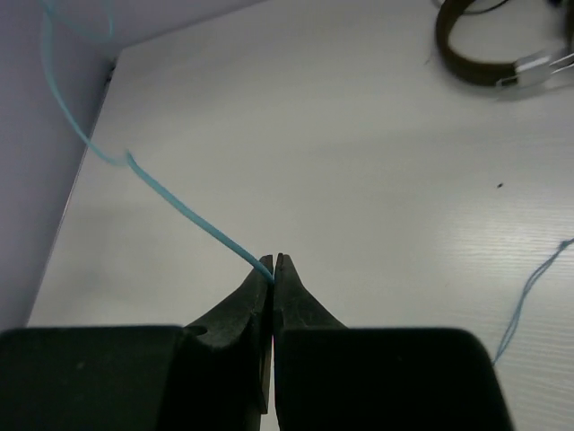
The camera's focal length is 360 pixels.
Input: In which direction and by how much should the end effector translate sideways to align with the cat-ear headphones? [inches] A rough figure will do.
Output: right: 9 inches
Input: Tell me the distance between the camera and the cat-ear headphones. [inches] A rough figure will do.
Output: 13 inches
